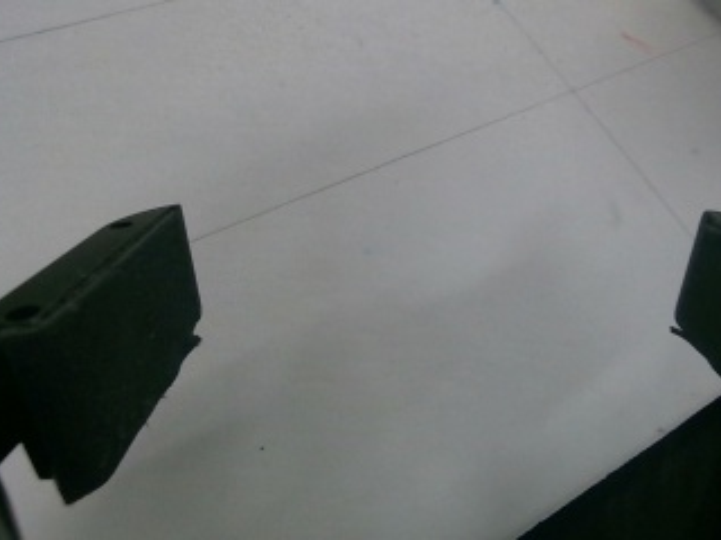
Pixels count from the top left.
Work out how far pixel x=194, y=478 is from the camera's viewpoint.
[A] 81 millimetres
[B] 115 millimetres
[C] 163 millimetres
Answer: B
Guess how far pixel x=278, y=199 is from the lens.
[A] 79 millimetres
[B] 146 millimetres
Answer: B
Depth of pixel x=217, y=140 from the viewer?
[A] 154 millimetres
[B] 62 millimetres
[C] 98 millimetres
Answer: A
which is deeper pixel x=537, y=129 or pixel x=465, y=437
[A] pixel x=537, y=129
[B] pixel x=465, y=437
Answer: A
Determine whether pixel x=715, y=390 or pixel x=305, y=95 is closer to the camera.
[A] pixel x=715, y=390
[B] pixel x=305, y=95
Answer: A
